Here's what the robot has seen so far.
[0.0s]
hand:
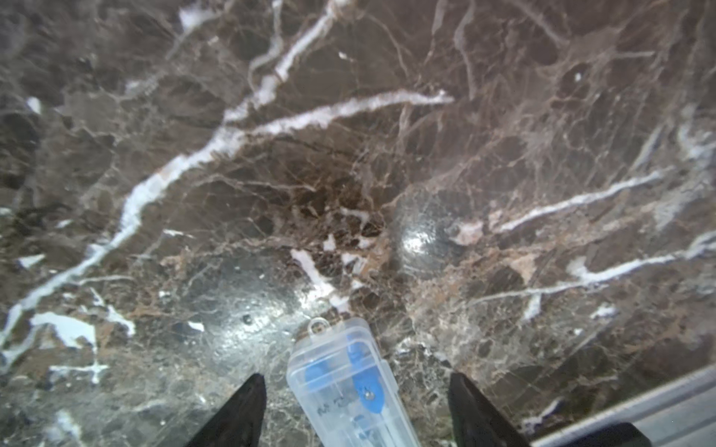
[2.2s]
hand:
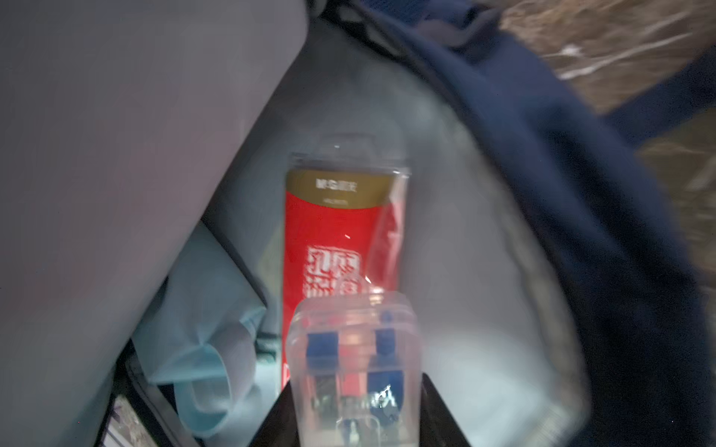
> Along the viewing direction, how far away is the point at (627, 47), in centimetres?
Around 14 cm
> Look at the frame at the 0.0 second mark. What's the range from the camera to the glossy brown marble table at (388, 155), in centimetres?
Around 11 cm
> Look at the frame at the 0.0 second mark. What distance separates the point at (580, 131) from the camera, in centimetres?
Around 11 cm
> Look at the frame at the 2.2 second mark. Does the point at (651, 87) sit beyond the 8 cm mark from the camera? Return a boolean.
True
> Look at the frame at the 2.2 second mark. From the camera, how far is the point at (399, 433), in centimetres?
Around 7 cm
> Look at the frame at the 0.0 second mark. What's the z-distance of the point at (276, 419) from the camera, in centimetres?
Around 14 cm
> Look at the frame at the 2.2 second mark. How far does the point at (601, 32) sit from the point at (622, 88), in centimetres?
Around 4 cm
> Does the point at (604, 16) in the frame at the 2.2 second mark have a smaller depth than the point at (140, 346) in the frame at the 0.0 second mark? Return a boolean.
False
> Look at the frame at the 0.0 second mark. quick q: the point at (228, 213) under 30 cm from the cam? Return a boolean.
True
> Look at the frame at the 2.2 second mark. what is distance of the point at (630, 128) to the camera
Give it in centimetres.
Around 14 cm
